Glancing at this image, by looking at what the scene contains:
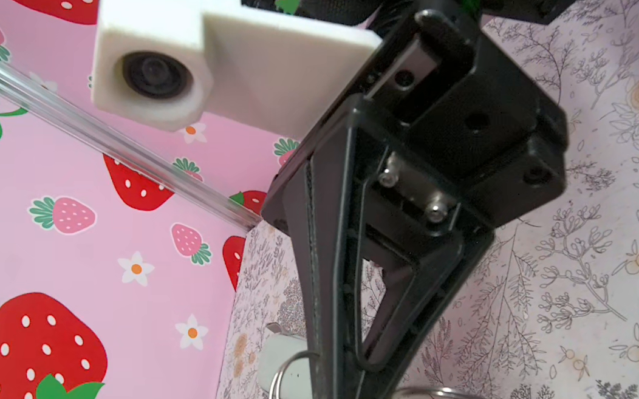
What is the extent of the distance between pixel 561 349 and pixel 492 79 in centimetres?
25.1

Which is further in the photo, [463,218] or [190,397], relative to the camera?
[190,397]

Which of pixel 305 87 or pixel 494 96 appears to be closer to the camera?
pixel 494 96

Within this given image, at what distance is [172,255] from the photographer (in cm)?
77.8

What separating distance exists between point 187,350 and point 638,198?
0.67m

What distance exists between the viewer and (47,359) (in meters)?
0.56

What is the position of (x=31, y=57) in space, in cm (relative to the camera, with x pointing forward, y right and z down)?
(69.7, -47.9, -21.5)

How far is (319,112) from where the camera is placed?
0.536 ft

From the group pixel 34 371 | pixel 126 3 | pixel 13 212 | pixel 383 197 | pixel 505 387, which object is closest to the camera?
pixel 126 3

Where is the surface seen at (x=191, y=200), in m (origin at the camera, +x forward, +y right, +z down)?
(0.871, -0.275, 0.008)

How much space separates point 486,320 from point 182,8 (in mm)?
330

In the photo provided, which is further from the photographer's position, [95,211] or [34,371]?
[95,211]

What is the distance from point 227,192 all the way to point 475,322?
65.2 cm

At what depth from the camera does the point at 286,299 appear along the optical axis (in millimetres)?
626

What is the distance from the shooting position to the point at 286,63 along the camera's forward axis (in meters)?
0.14

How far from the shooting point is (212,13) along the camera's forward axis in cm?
12.0

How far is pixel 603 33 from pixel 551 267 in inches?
8.73

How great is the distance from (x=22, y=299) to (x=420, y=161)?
670 millimetres

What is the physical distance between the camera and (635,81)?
0.36m

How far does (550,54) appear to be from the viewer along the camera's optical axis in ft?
1.46

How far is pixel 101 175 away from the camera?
766mm

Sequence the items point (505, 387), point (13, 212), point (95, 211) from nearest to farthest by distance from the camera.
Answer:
point (505, 387) → point (13, 212) → point (95, 211)

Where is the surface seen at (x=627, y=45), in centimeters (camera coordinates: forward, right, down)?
(37.9, 26.6, -12.2)
